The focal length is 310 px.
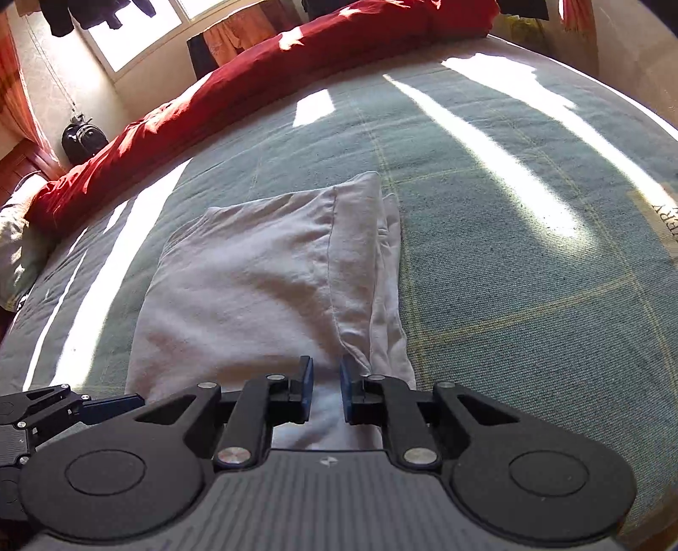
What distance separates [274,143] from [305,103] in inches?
5.82

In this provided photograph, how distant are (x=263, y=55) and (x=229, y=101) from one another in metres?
0.134

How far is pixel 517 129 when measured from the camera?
24.4 centimetres

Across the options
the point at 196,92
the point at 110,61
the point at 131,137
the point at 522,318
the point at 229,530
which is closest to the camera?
the point at 229,530

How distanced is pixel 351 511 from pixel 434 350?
12.8cm

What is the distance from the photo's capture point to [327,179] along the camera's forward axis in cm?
29.0

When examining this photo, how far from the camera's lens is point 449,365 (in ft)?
0.491

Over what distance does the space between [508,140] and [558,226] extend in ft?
0.387

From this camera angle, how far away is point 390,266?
7.45 inches

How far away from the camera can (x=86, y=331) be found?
1.031 ft

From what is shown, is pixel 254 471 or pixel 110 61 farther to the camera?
pixel 110 61

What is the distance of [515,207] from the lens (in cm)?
19.5

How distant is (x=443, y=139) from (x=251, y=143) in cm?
32.0

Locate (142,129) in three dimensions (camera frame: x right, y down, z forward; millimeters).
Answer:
(-540, -449, 706)

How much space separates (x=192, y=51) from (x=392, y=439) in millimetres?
2040

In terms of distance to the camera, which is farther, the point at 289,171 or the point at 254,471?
the point at 289,171

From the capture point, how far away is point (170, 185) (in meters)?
0.521

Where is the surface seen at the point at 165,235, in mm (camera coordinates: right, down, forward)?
(-219, -66, 375)

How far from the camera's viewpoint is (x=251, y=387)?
87 mm

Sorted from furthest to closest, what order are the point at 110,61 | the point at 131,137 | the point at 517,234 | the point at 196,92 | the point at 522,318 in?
the point at 110,61, the point at 131,137, the point at 196,92, the point at 517,234, the point at 522,318

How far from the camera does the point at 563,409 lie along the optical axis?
0.360 ft

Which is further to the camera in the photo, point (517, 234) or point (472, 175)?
point (472, 175)

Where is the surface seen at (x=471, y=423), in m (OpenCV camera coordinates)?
(0.033, 0.033, 0.062)
